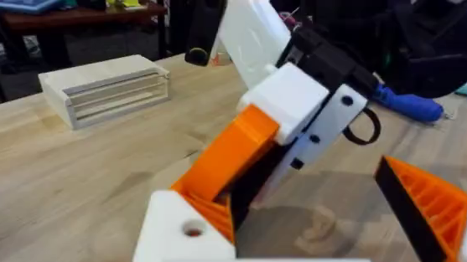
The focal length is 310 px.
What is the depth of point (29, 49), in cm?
260.6
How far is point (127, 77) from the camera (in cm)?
52.9
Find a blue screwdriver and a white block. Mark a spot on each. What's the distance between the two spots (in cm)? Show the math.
Blue screwdriver: at (406, 104), depth ≈ 60.1 cm
White block: at (105, 84), depth ≈ 50.6 cm
Difference across the image ≈ 55.2 cm
Depth difference = 60.1 − 50.6 = 9.5 cm
Distance = √(difference across the image² + depth difference²) = √(55.2² + 9.5²) = 56.0 cm
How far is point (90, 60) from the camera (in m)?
2.776
